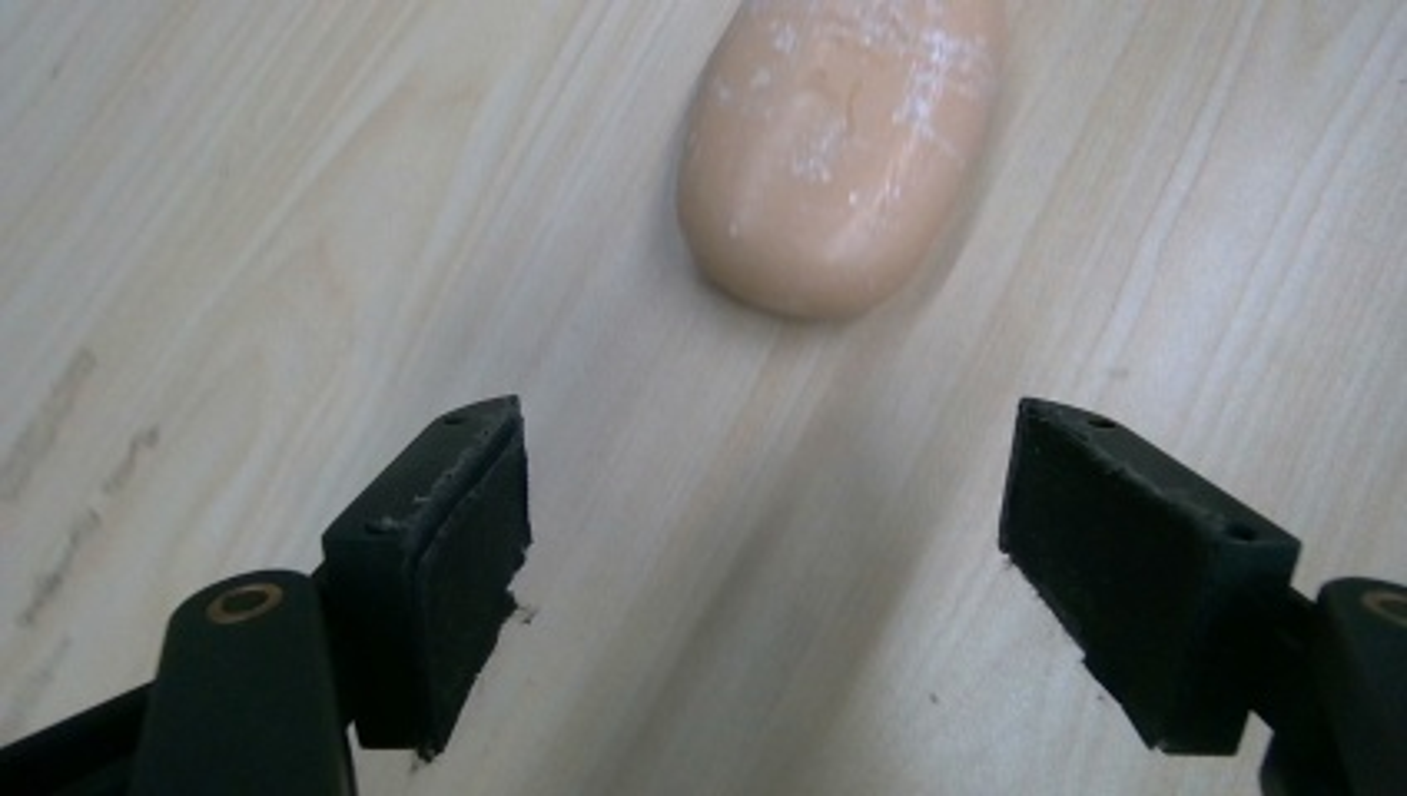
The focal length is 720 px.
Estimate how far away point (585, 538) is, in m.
0.158
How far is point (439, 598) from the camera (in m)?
0.069
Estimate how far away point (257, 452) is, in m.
0.167
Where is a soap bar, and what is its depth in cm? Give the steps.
Pixel: (847, 84)
Edges: (681, 159), (970, 159)
Size in the image = 970 - 681 = 289 px
True size ≈ 5.8 cm
Depth = focal length × true size / size in the image = 720 × 5.8 / 289 = 14.4 cm
